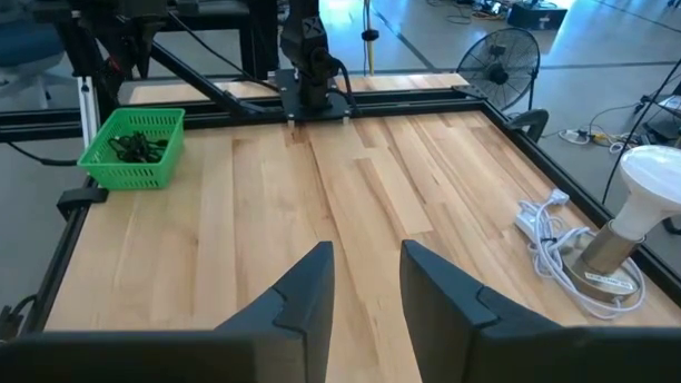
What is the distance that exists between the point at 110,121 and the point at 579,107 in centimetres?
315.3

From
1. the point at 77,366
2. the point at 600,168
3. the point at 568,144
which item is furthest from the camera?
the point at 568,144

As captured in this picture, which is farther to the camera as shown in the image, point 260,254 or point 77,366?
point 260,254

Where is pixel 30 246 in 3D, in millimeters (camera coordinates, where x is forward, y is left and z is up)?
(1400, 1232, -219)

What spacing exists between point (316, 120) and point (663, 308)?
0.579 m

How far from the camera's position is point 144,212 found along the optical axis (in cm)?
49.9

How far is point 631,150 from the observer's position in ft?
1.284

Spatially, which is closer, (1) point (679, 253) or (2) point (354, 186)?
(2) point (354, 186)

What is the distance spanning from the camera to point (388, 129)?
70.3 centimetres

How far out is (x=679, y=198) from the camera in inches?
13.53

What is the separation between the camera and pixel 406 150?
655mm

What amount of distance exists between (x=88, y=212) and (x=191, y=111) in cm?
27.4

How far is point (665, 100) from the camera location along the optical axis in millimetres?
2622

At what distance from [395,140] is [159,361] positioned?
66.4 centimetres

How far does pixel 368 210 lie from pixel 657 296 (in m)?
0.379

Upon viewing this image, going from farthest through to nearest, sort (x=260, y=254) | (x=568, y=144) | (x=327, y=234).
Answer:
(x=568, y=144), (x=327, y=234), (x=260, y=254)

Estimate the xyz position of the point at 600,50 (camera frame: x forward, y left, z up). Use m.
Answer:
(3.695, -2.654, 1.437)

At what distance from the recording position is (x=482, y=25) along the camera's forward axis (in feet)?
13.868

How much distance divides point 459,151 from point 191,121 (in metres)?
0.492

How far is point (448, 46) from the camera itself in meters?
3.621

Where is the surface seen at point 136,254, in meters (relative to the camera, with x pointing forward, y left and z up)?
(0.445, 0.256, -0.079)

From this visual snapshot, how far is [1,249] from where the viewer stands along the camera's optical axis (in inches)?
54.47

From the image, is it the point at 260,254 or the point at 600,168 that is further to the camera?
the point at 600,168
